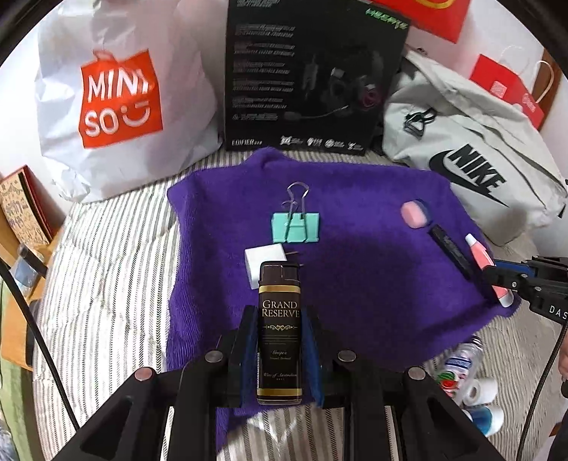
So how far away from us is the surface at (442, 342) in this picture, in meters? The camera is 0.163 meters from the surface at (442, 342).
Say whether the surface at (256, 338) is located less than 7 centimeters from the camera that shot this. no
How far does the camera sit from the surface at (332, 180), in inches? Estimated at 9.9 inches.
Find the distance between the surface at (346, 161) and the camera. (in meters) The depth is 0.325 meters.
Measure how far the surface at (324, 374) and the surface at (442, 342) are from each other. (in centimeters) Close to 17.6 centimeters.
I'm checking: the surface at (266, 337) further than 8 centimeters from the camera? yes
